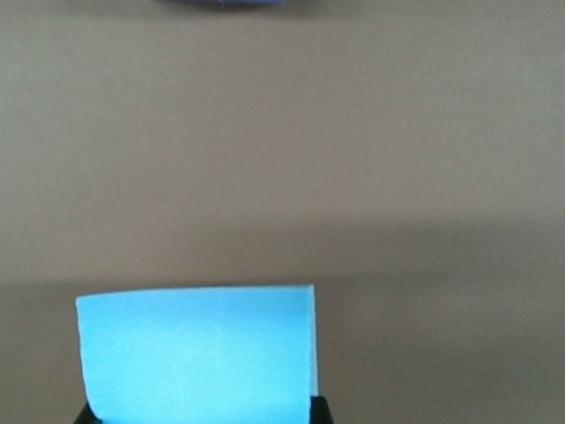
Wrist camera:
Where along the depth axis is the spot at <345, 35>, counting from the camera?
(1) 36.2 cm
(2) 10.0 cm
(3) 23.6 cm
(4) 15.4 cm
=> (3)
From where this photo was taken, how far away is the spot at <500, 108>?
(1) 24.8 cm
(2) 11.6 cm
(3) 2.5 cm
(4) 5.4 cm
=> (1)
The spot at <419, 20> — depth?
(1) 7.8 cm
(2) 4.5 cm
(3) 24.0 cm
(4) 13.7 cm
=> (3)
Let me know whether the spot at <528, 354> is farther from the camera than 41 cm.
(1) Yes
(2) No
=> (2)
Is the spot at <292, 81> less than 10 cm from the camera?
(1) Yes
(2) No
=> (2)
